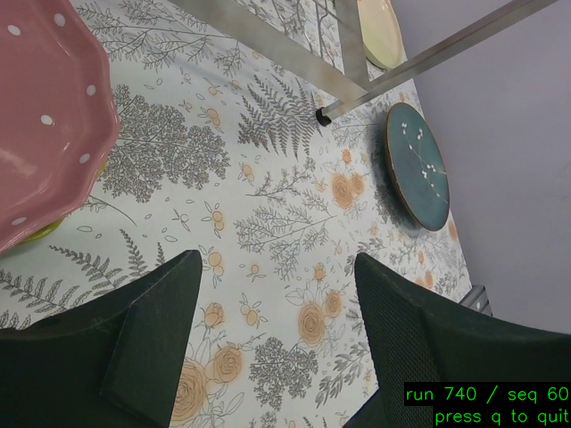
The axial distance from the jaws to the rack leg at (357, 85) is 0.259 m.
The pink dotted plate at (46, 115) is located 0.157 m from the end effector's fingertips.
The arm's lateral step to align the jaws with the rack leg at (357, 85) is 0.082 m to the right.
